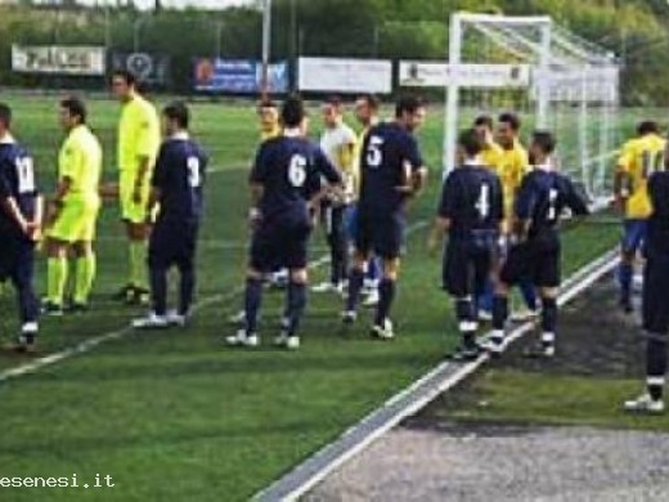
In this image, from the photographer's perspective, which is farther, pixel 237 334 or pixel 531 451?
pixel 237 334

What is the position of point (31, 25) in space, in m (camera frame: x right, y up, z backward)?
(-13.63, 10.16, -76.25)

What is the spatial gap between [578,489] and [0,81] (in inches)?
2660

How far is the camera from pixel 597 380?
1280cm

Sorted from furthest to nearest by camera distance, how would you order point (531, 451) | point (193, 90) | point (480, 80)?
point (193, 90) → point (480, 80) → point (531, 451)

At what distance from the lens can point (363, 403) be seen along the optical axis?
11.3 metres

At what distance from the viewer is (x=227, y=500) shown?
8588 mm

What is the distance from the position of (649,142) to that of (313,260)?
448 centimetres

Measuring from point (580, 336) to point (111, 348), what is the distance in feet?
14.4

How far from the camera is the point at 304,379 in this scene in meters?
12.1

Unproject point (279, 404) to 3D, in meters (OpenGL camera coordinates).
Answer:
(-0.36, -1.01, -11.15)

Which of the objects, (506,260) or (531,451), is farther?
(506,260)

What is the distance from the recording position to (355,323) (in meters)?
14.9

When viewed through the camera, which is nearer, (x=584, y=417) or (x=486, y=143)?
(x=584, y=417)

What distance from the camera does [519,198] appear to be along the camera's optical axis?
13.6 m

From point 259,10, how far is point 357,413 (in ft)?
217

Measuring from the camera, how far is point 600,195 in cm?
3139

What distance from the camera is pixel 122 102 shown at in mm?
15524

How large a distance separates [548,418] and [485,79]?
15.3m

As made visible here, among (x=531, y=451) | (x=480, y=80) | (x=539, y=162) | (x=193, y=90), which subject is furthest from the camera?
(x=193, y=90)

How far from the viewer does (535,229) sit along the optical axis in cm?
1358

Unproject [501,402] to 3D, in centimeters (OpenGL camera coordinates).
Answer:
(116, -105, -1175)

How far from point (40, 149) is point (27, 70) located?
36.1 metres
